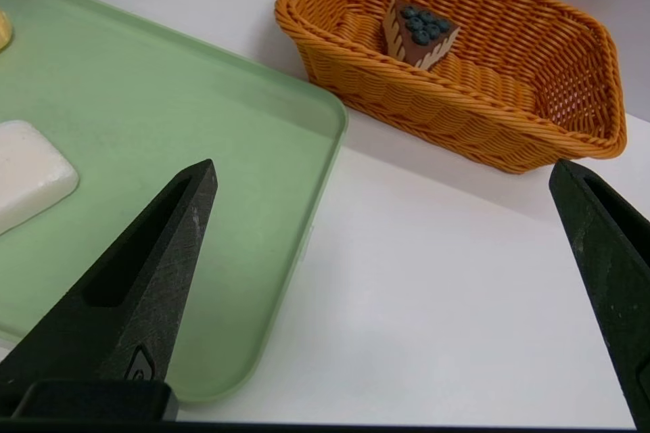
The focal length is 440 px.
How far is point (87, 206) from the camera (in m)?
0.295
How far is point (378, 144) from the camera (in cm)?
39.0
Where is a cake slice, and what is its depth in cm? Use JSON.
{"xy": [419, 32], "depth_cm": 38.6}
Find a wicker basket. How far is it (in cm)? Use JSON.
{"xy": [531, 48], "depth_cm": 45.3}
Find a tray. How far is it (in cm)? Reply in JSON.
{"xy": [143, 100], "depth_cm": 35.1}
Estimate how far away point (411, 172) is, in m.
0.382
